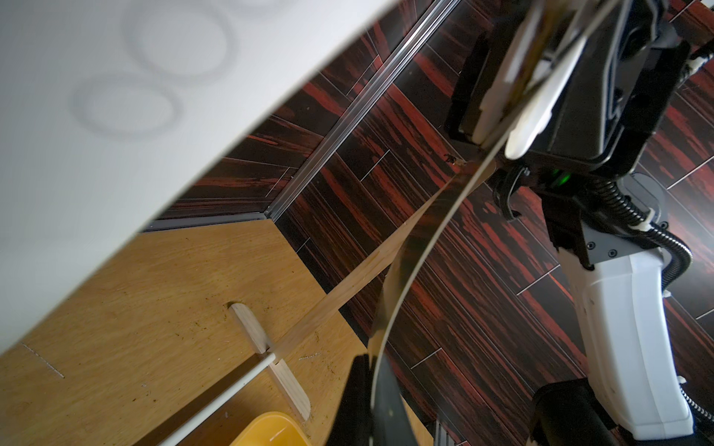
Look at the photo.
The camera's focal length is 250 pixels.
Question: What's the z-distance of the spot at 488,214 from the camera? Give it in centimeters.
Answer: ~57.5 cm.

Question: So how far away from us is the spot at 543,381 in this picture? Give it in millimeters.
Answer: ~582 mm.

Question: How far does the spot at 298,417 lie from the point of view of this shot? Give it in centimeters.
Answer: ~40.6 cm.

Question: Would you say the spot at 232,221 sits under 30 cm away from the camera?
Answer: Nope.

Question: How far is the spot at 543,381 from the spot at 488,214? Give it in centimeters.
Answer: ~38.9 cm.

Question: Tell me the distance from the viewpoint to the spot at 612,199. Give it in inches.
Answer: ~6.8 in.

